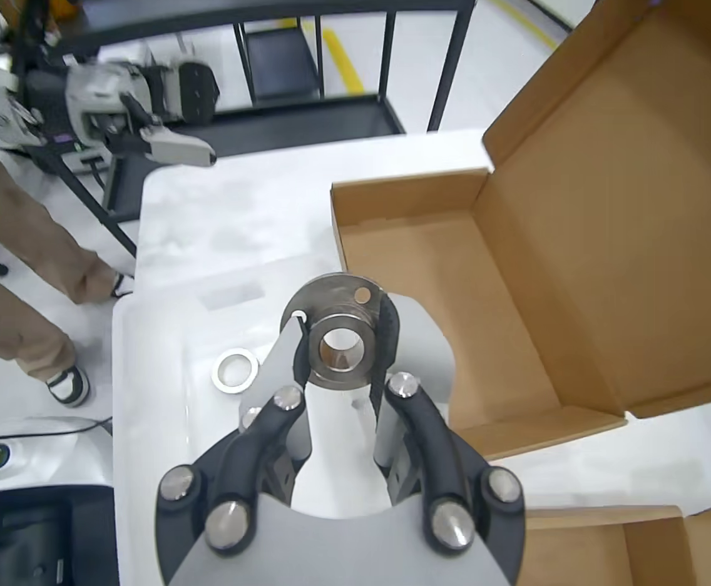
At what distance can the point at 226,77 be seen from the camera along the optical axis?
1542mm

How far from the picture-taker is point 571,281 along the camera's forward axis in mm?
292

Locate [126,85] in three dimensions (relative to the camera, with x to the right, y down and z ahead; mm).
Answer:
(-195, -176, 242)

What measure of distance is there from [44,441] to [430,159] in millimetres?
855

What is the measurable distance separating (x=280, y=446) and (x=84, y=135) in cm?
31.7

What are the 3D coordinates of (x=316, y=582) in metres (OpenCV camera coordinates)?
(-0.007, 0.049, 0.047)

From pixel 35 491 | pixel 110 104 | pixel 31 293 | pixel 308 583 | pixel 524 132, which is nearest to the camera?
pixel 308 583

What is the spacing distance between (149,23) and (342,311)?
0.59 meters

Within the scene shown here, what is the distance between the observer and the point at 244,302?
0.35 metres

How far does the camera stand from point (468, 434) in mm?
274

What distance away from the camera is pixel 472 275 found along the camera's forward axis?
378mm

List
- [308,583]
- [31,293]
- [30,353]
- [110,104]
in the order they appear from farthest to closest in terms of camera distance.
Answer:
[31,293], [30,353], [110,104], [308,583]

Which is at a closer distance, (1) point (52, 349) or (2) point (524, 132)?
(2) point (524, 132)

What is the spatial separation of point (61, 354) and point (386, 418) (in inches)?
42.22

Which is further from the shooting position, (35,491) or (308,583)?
(35,491)

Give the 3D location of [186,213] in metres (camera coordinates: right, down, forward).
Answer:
(-0.233, -0.107, 0.407)

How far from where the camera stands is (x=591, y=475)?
0.943 ft

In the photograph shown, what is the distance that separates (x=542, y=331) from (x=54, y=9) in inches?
34.03

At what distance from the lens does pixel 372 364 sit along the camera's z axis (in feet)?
0.42

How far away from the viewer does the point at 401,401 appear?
0.08m

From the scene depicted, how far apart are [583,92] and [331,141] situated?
63.9 centimetres

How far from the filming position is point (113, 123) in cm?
24.3

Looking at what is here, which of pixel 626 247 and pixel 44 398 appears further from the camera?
pixel 44 398
